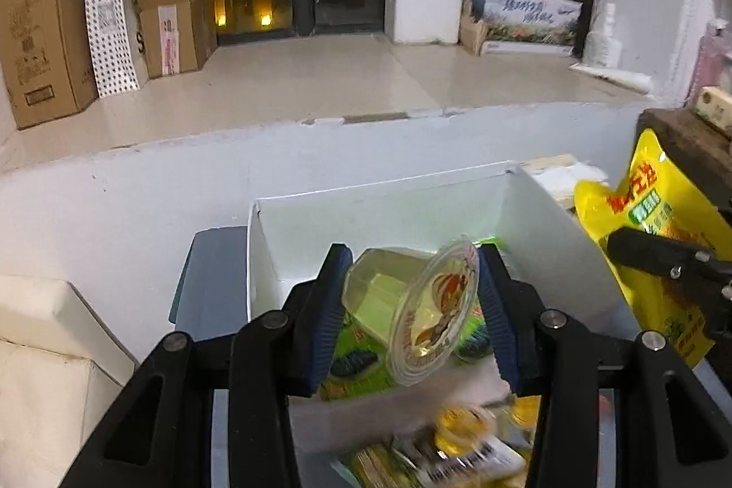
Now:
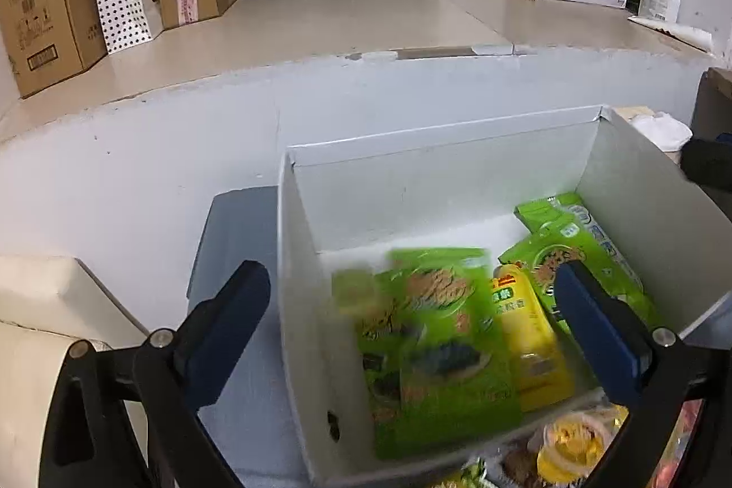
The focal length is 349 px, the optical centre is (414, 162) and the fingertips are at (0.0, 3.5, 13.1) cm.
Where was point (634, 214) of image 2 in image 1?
[538, 249]
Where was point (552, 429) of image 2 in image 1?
[442, 414]
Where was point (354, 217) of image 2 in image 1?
[307, 252]
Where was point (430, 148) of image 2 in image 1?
[367, 199]
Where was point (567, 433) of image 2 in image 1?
[455, 416]
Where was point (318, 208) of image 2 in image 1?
[279, 244]
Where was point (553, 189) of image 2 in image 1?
[474, 229]
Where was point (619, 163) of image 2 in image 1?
[526, 208]
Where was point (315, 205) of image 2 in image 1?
[277, 241]
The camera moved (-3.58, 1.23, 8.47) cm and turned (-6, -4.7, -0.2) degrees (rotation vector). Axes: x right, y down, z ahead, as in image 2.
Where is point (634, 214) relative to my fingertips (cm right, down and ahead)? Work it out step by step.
In image 1: (538, 249)
Lens distortion: too large to triangulate
Estimated depth ≈ 27.2 cm
Right of the camera ≈ 20.2 cm
Down from the camera ≈ 4.8 cm
Offset = (right, down, depth) - fingertips = (20.2, 4.8, 27.2) - (0.0, 3.5, 13.1) = (20.2, 1.3, 14.1) cm
If I closed now, would that point be between the fingertips? no
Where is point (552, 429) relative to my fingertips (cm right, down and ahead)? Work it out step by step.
In image 1: (442, 414)
Lens distortion: too large to triangulate
Estimated depth ≈ 15.1 cm
Right of the camera ≈ 8.3 cm
Down from the camera ≈ 16.1 cm
Offset = (right, down, depth) - fingertips = (8.3, 16.1, 15.1) - (0.0, 3.5, 13.1) = (8.3, 12.6, 2.0) cm
If I closed now, would that point be between the fingertips? no
